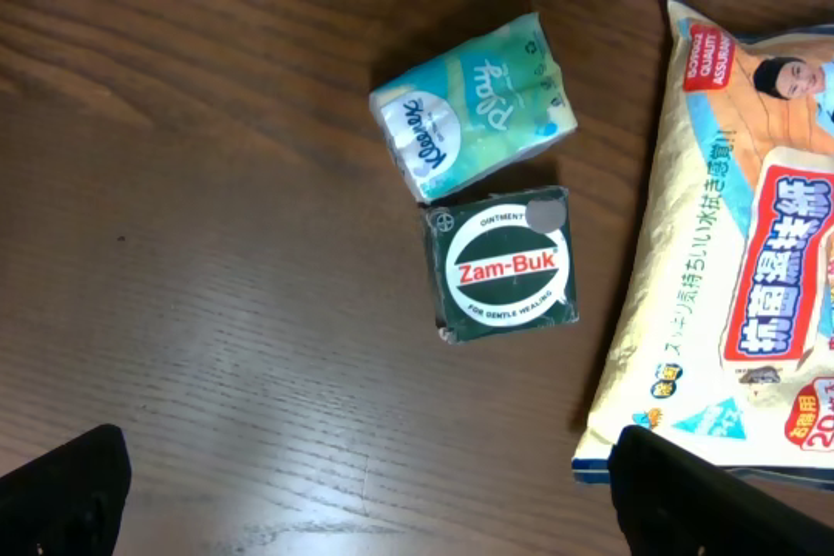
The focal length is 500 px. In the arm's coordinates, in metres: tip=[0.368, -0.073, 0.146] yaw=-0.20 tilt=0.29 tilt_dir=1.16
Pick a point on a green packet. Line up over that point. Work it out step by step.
Green packet: at (473, 110)
Where the gripper would land: (343, 292)
Offset right in the picture ≈ 0.051 m
Offset up in the picture ≈ 0.082 m
Picture right, in the arm's axes = (cos(yaw), sin(yaw)) = (cos(-0.20), sin(-0.20)) = (0.980, -0.199)
Picture up, in the arm's axes = (-sin(yaw), cos(yaw)) = (0.199, 0.980)
Move = offset right × picture right + offset up × picture up = 0.051 × (0.980, -0.199) + 0.082 × (0.199, 0.980) = (0.066, 0.070) m
Goal = tip + move = (0.368, -0.073) + (0.066, 0.070) = (0.434, -0.003) m
Length of the move = √(0.066² + 0.070²) = 0.096 m
Lined up before moving (within 0.02 m)? 0.096 ≥ 0.02, so no
